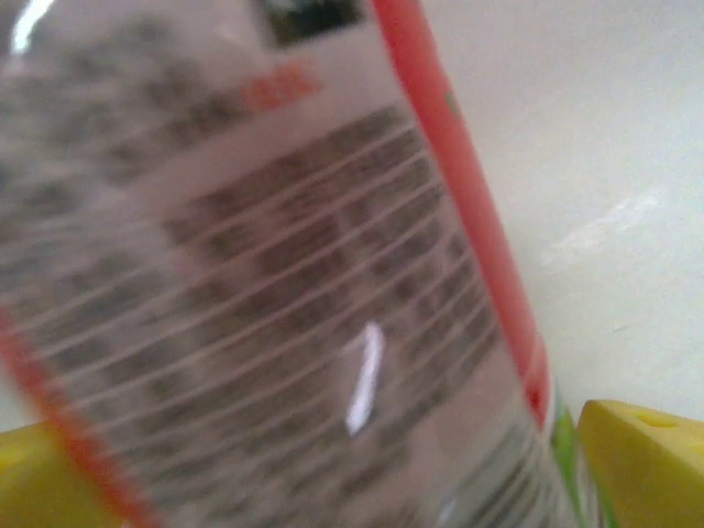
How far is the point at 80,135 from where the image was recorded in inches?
3.14

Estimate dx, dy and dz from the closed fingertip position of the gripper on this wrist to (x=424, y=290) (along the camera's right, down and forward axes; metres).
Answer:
(0.014, -0.029, 0.004)

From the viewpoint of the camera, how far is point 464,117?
8.7 centimetres

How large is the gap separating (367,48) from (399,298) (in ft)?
0.170

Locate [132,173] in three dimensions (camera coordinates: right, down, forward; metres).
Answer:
(-0.042, -0.017, 0.082)

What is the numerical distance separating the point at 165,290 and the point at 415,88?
0.210ft

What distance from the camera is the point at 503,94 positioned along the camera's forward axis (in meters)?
0.086

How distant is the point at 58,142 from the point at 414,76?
0.069 metres

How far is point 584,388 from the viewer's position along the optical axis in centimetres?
10.8

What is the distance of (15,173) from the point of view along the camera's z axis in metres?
0.079

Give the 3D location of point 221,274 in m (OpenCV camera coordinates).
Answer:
(-0.026, 0.002, 0.086)

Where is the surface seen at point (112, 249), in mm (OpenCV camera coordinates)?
(-46, -3, 83)

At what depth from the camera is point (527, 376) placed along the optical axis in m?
0.108

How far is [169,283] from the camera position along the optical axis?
0.277 ft

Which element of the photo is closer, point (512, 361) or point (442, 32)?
point (442, 32)

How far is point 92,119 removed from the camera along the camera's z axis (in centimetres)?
8.0

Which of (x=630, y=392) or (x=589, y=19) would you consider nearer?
(x=589, y=19)

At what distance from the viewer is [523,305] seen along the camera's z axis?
0.330 feet

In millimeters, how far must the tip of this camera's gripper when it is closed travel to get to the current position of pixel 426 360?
21

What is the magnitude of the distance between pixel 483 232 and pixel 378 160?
0.029 metres

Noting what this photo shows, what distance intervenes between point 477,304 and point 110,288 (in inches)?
3.10

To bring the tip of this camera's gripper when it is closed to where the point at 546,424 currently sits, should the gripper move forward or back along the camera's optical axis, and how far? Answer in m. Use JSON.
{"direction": "forward", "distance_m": 0.019}

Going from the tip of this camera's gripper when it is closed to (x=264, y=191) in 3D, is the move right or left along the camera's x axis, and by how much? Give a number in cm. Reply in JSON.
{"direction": "left", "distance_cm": 1.9}

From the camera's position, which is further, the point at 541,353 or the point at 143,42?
the point at 541,353

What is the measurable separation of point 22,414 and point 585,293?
13.3 centimetres
